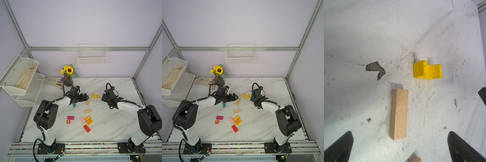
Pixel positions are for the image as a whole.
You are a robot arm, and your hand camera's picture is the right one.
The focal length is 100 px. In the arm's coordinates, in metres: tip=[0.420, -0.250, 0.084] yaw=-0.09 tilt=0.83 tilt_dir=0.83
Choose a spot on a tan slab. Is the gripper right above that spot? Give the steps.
Tan slab: at (399, 114)
Going straight down, the gripper lands at: (377, 124)
Gap right in the picture ~ 0.032 m
Gap up in the picture ~ 0.013 m
Picture right, in the arm's axes = (cos(yaw), sin(yaw)) = (cos(-0.09), sin(-0.09)) = (0.996, -0.090)
Picture up, in the arm's axes = (-sin(yaw), cos(yaw)) = (0.090, 0.996)
Move = gap right * picture right + gap up * picture up = 0.032 * (0.996, -0.090) + 0.013 * (0.090, 0.996) = (0.033, 0.010) m
Target = tip + move = (0.420, -0.250) + (0.033, 0.010) = (0.453, -0.240) m
Length of the move = sqrt(0.033**2 + 0.010**2) = 0.034 m
Lined up (within 0.02 m)? 0.034 >= 0.02, so no
